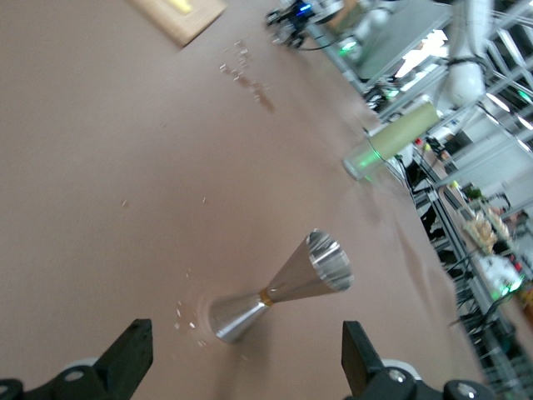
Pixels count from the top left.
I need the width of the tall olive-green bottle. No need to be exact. 0.06 meters
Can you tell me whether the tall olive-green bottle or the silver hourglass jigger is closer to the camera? the silver hourglass jigger
